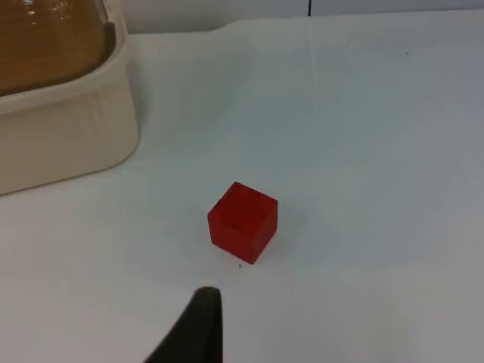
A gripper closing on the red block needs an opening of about 67 mm.
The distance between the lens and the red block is 417 mm.
